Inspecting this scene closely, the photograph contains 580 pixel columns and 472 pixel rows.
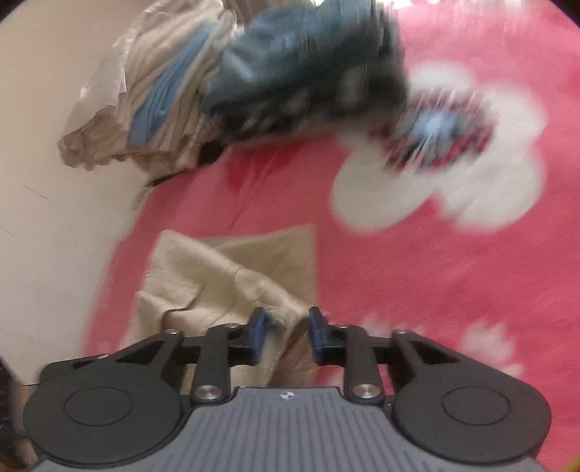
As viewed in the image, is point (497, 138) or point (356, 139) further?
point (356, 139)

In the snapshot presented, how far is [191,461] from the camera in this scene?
3.4cm

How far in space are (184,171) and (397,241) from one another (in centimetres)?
34.0

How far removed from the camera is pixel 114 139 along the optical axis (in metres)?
0.32

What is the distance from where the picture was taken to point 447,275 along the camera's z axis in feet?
0.49

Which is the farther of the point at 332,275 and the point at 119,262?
the point at 119,262

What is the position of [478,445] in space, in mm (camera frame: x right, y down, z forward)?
(37, 39, 32)

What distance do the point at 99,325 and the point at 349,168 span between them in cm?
42.9

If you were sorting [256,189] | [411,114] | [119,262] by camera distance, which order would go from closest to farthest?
[411,114]
[256,189]
[119,262]

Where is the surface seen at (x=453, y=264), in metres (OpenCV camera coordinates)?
(0.105, 0.010, 0.151)

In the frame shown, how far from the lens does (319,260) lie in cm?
20.4

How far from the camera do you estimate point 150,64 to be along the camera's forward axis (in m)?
0.28

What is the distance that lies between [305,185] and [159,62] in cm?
29.5

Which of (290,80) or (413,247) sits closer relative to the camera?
(413,247)

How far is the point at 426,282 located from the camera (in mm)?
156

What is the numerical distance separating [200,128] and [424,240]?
35.3 centimetres

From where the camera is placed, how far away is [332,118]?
263 millimetres

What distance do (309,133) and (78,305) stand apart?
1.14 m

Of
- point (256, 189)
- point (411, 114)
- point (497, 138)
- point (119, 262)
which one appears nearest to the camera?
point (497, 138)

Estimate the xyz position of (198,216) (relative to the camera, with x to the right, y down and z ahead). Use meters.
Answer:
(-0.110, -0.040, 0.313)

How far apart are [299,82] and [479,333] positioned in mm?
277

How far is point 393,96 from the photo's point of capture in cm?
21.7

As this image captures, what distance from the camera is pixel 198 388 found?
0.06 meters
